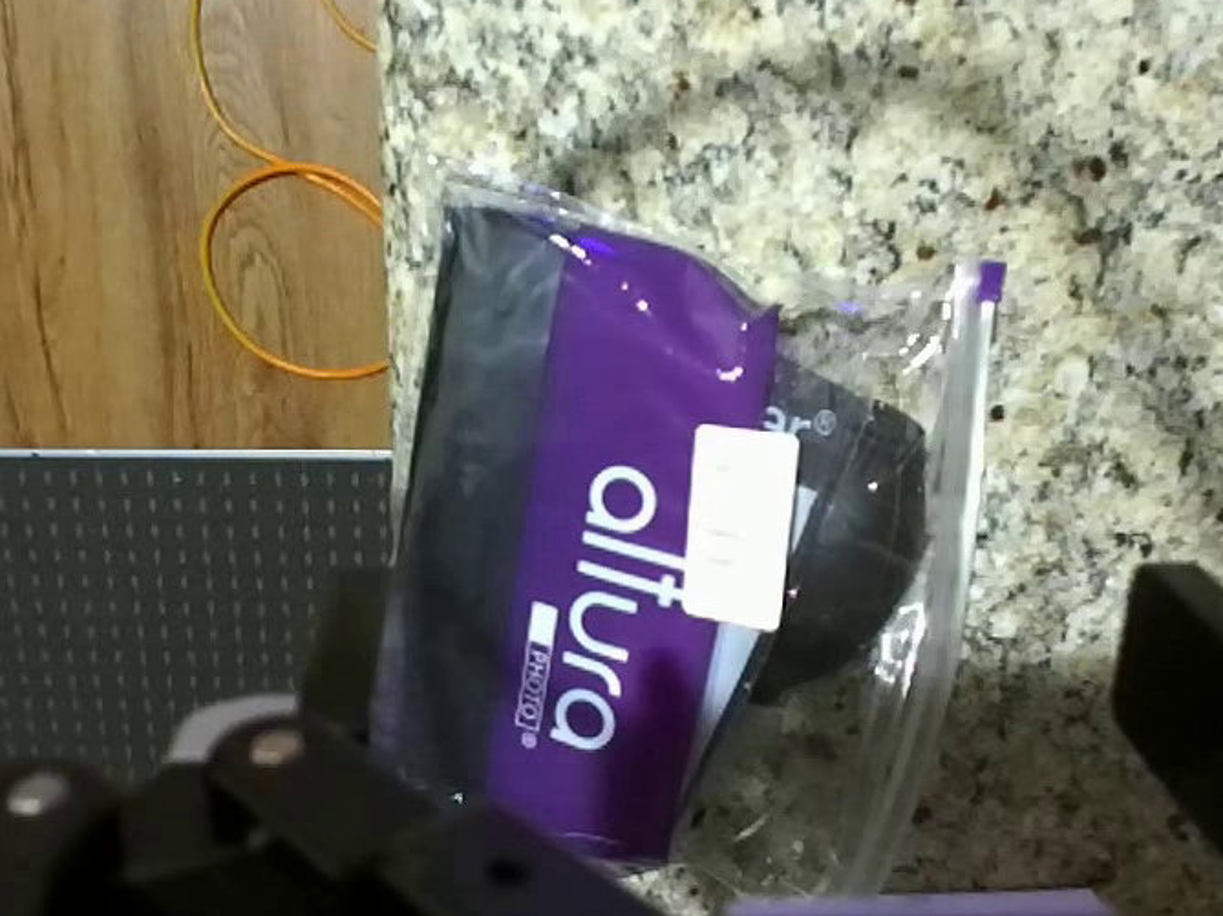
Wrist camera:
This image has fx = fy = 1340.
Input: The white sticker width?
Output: roughly 26 mm
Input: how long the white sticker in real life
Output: roughly 50 mm
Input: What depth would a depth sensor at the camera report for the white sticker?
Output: roughly 335 mm
